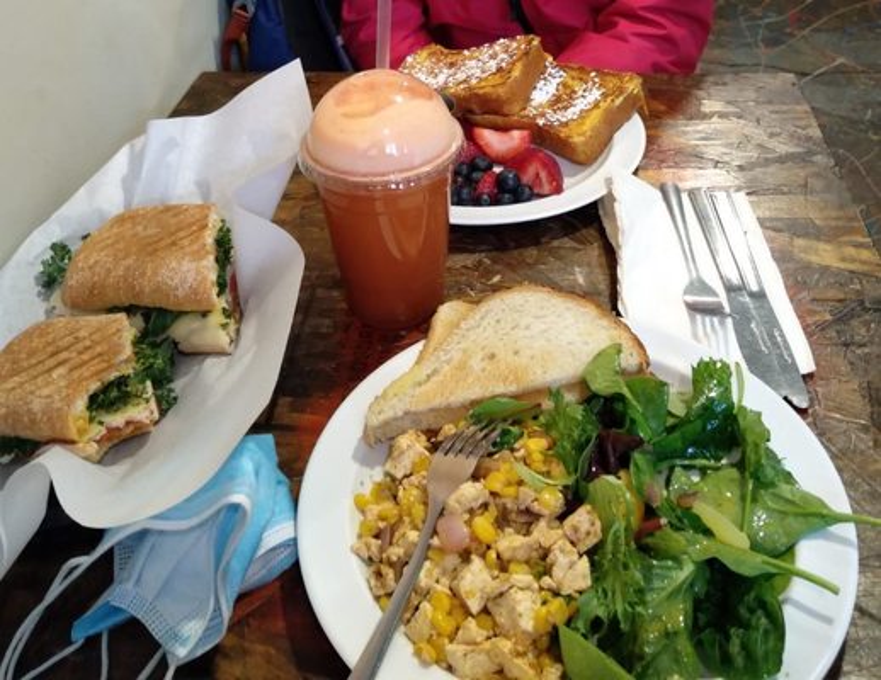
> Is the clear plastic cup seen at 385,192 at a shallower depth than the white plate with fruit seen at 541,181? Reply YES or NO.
YES
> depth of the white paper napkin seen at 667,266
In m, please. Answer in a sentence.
Looking through the camera, the white paper napkin seen at 667,266 is about 0.776 meters away.
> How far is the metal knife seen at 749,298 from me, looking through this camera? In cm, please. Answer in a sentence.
The metal knife seen at 749,298 is at a depth of 75.3 centimeters.
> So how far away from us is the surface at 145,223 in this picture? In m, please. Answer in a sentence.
The range from the camera to the surface at 145,223 is 0.765 meters.
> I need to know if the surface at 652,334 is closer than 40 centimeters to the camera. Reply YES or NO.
NO
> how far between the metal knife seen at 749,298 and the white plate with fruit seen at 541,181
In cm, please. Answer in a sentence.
The metal knife seen at 749,298 and the white plate with fruit seen at 541,181 are 18.5 centimeters apart.
